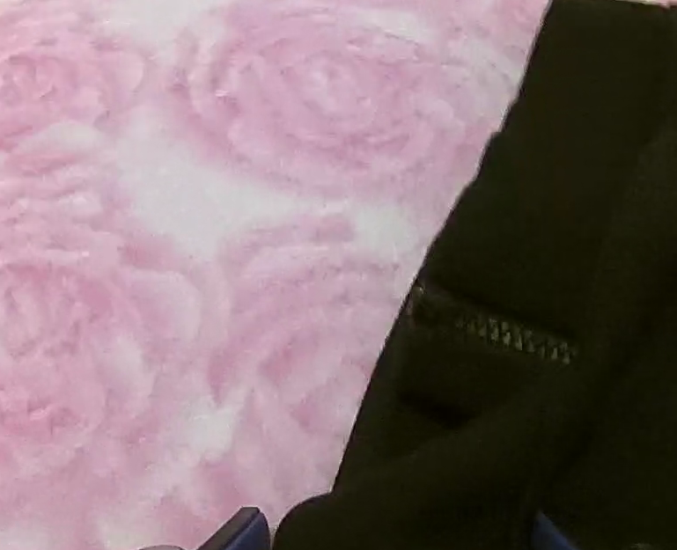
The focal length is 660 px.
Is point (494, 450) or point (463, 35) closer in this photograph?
point (494, 450)

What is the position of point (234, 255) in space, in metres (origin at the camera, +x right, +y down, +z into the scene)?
(-0.034, -0.007, 0.214)

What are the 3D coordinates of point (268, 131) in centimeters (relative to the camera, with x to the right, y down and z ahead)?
(-2.7, -5.5, 24.4)

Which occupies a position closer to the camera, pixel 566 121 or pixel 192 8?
pixel 566 121

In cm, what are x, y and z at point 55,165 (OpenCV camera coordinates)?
(-11.1, -4.6, 23.7)

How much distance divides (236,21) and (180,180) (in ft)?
0.321

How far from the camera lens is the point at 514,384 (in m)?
0.162

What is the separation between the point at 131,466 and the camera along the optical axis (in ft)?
0.587

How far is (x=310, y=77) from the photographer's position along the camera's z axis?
261 millimetres

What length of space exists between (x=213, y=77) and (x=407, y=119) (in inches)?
3.24

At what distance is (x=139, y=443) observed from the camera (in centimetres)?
18.2

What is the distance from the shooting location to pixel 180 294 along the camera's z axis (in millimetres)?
206

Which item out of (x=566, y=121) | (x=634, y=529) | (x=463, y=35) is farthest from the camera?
(x=463, y=35)

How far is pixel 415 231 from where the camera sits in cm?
21.9

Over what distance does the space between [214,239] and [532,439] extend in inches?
4.84

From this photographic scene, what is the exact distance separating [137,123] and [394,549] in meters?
0.187

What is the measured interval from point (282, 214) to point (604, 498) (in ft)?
0.452

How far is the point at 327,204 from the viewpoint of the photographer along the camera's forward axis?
225 millimetres

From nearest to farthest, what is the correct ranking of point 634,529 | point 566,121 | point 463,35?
point 634,529
point 566,121
point 463,35

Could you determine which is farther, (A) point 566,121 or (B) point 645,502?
(A) point 566,121

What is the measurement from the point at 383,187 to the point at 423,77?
65 millimetres

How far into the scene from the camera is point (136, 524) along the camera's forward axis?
0.170 metres

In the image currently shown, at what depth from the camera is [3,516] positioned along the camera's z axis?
169 millimetres
